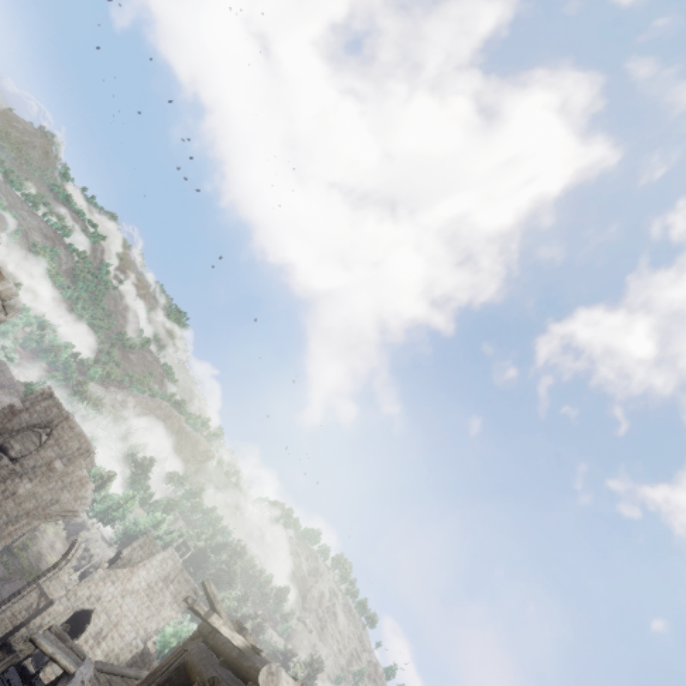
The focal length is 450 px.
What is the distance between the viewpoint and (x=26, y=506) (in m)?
29.6

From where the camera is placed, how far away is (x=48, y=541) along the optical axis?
54.8 m

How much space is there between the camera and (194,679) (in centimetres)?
772

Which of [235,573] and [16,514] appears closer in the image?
[16,514]

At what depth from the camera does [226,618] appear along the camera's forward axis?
862 cm

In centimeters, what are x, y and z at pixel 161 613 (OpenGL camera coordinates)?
(-1270, -1884, -3054)

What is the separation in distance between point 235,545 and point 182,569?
149 feet

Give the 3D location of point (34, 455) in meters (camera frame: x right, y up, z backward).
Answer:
(-21.71, -7.92, -30.70)

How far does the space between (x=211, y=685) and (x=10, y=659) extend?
59.6 ft

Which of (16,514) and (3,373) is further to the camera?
(3,373)

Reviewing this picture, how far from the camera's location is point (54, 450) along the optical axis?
103 ft

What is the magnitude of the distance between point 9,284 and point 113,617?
88.7ft

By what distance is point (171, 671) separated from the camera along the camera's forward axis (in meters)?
8.90

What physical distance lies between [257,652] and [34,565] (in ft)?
168

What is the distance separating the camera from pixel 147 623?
30.0 metres

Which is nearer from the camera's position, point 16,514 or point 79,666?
point 79,666

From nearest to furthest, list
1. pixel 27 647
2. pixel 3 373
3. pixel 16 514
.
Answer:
pixel 27 647
pixel 16 514
pixel 3 373

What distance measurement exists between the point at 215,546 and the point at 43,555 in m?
30.9

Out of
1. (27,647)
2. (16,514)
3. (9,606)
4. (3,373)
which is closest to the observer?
(27,647)

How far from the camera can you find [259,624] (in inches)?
2857

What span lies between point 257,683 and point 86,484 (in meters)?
31.9

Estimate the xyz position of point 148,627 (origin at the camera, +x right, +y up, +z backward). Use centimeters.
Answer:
(-1332, -1944, -2990)

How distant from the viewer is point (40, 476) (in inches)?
1193
